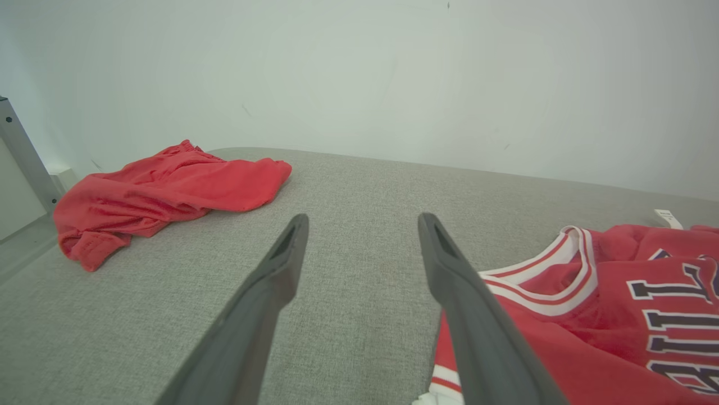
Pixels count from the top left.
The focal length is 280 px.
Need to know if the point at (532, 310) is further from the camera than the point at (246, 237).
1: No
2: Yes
1
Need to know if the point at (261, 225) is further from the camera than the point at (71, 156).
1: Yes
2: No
2
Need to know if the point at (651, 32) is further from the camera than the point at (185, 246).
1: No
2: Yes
2
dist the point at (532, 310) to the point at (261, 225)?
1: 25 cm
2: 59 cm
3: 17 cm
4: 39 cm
1
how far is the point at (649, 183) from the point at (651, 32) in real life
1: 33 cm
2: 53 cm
1
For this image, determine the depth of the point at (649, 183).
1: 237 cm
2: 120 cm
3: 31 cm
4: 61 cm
4
